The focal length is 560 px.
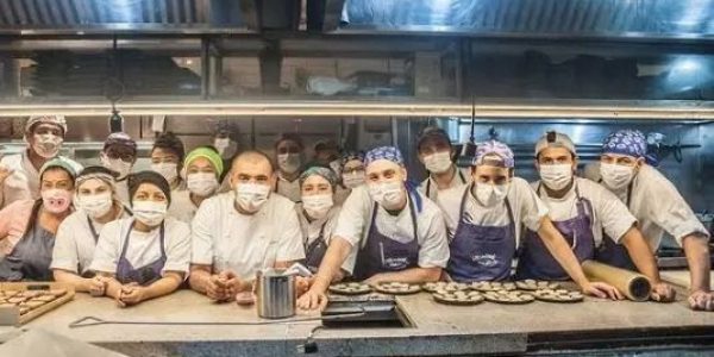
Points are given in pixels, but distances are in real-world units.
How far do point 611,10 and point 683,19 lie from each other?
492 mm

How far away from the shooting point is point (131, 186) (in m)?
3.04

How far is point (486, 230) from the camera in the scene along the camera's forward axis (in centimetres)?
330

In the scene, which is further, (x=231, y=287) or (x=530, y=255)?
(x=530, y=255)

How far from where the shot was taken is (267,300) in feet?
8.09

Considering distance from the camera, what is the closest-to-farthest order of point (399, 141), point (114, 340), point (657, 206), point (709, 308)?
point (114, 340), point (709, 308), point (657, 206), point (399, 141)

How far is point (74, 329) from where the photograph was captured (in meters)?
2.27

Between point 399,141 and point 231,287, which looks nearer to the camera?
point 231,287

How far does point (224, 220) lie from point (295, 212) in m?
0.41

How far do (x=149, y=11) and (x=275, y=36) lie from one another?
95cm

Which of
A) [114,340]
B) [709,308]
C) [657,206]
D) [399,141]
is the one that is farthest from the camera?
[399,141]

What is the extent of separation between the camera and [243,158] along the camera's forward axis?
306cm

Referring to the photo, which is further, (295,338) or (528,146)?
(528,146)

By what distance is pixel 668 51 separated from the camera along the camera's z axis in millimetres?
4438

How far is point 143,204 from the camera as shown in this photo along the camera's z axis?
295 centimetres

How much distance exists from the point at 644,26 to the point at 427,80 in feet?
4.81

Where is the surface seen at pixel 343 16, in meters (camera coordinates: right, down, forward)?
(-0.08, -0.94, 3.27)

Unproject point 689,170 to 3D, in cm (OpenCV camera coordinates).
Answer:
(320, -7, 542)

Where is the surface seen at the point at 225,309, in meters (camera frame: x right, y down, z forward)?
(-0.61, 0.61, 2.62)

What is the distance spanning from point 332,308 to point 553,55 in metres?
3.06

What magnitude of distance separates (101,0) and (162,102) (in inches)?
26.1

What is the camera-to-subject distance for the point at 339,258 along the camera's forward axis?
299cm

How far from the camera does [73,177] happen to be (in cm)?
323
